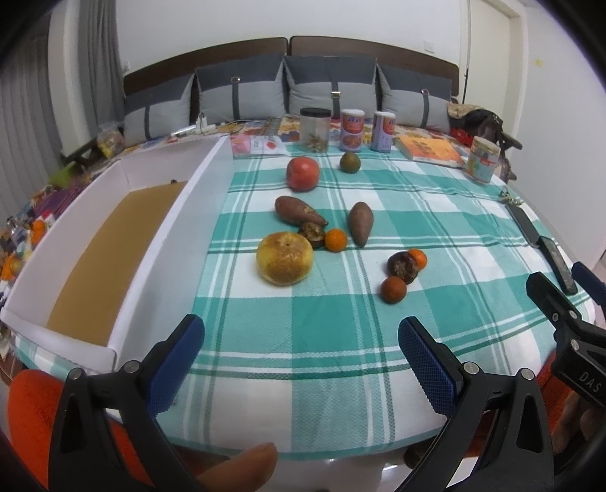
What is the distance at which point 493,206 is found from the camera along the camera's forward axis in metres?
0.424

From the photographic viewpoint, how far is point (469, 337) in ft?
0.704

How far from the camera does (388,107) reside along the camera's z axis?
121.3 cm

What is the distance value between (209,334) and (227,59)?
1.626 metres

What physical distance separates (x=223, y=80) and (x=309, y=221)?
4.309ft

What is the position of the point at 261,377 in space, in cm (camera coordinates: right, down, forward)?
(-3.8, 12.3, 20.2)

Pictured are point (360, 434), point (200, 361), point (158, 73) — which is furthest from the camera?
point (158, 73)

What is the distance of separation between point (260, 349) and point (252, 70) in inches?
57.78

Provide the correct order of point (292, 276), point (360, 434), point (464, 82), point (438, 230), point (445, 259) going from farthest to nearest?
point (464, 82)
point (438, 230)
point (445, 259)
point (292, 276)
point (360, 434)

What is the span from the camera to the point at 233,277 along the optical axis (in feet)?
0.966

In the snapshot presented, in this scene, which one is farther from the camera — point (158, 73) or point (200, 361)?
point (158, 73)

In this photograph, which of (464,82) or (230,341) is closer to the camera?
(230,341)

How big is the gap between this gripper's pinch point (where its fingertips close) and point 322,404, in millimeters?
120

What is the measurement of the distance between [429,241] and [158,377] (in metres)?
0.385

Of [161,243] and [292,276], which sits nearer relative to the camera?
[161,243]

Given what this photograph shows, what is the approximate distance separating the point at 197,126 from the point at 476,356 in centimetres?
148.8

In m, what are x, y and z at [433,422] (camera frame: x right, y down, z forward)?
(0.129, 0.168, 0.153)

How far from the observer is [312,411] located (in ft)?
0.580

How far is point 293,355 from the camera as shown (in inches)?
8.63

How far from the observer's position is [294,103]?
1205mm

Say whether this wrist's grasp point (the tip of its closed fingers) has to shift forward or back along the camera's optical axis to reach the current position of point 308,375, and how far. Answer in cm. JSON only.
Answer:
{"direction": "forward", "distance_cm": 7.3}

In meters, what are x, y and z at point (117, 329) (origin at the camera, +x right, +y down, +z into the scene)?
(-0.137, 0.059, 0.128)

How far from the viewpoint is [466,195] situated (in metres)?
0.456

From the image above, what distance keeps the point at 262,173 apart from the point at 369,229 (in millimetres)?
295

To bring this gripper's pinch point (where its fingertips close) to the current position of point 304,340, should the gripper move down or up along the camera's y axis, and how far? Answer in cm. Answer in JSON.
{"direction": "down", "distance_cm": 5.9}

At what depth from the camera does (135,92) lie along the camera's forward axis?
1.105 metres

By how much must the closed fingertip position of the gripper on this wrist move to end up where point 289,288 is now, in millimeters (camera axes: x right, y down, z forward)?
(-13, 11, 151)
